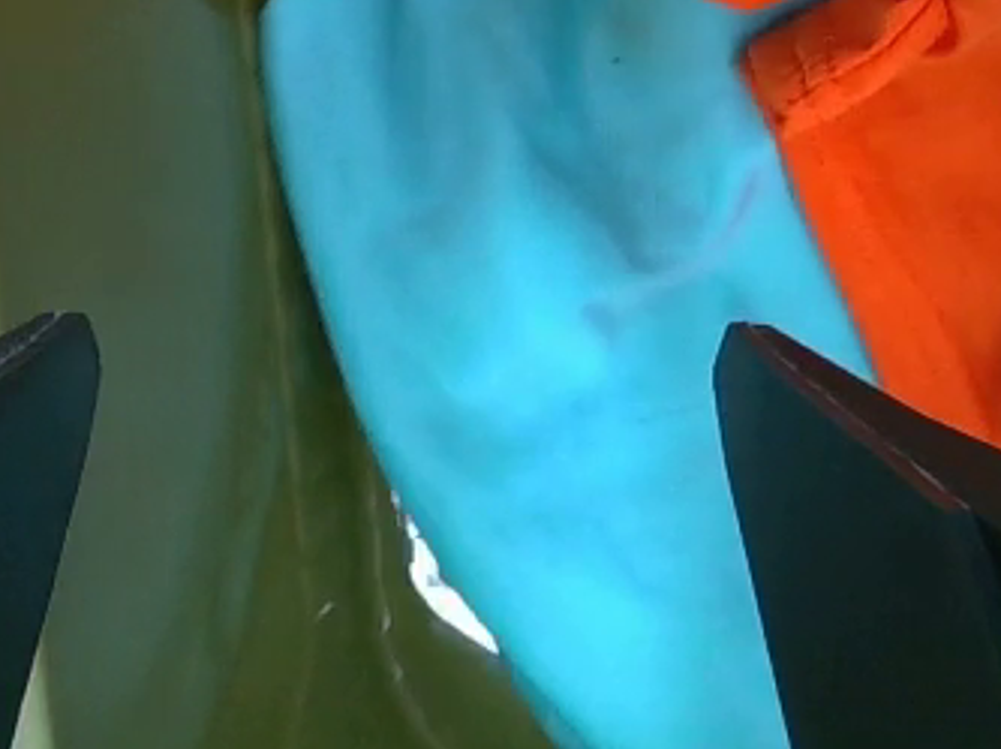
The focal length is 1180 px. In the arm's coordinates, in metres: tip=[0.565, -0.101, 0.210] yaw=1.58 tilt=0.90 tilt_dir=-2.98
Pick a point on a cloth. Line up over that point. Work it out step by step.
Cloth: pixel (530, 172)
Going straight down, the gripper lands at: (507, 288)
Gap right in the picture ≈ 0.005 m
Gap up in the picture ≈ 0.026 m
Picture right, in the arm's axes = (cos(yaw), sin(yaw)) = (cos(1.58), sin(1.58)) = (-0.009, 1.000)
Picture up, in the arm's axes = (-sin(yaw), cos(yaw)) = (-1.000, -0.009)
Move = gap right × picture right + gap up × picture up = 0.005 × (-0.009, 1.000) + 0.026 × (-1.000, -0.009) = (-0.026, 0.005) m
Goal = tip + move = (0.565, -0.101) + (-0.026, 0.005) = (0.539, -0.096) m
Length of the move = √((-0.026)² + 0.005²) = 0.026 m
Lined up to begin with (within 0.02 m)? 0.026 ≥ 0.02, so no
